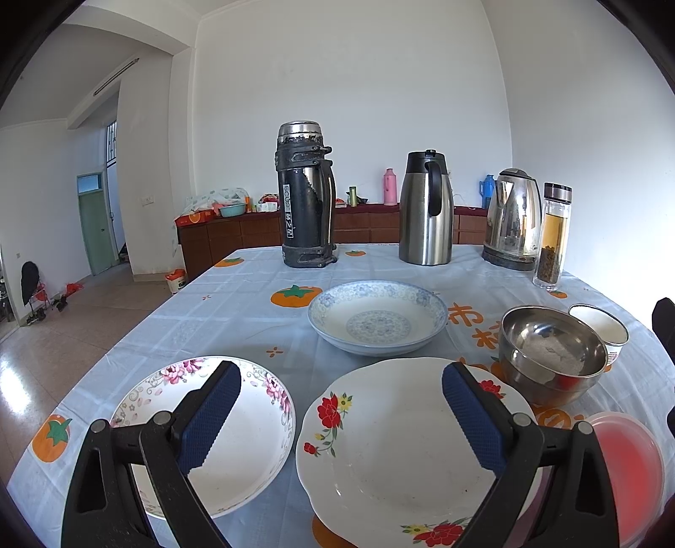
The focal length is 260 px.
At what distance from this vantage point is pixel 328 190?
1.684 ft

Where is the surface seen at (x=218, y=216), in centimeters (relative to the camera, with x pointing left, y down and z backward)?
(123.6, -74.4, -234.9)

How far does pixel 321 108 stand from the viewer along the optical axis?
2.130 m

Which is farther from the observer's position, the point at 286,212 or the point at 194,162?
the point at 194,162

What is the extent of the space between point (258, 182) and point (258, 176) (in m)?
0.066

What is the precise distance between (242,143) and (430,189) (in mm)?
2629

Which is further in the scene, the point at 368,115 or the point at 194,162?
the point at 194,162

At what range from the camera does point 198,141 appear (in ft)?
7.640

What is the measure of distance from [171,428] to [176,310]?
1.371 feet

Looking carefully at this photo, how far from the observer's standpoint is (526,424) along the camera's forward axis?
0.194ft

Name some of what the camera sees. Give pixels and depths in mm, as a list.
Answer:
- persimmon-print tablecloth [236, 304]: 415 mm

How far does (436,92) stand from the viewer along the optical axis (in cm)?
193.7

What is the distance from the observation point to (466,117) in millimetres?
2001

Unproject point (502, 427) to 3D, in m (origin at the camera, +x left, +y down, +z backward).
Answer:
(-0.051, 0.043, -0.061)

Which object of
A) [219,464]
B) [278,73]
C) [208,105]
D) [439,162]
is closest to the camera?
[219,464]

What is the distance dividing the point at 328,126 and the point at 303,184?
2205 mm

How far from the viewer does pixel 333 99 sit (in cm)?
208.3

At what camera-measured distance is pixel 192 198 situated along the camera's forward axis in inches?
94.94
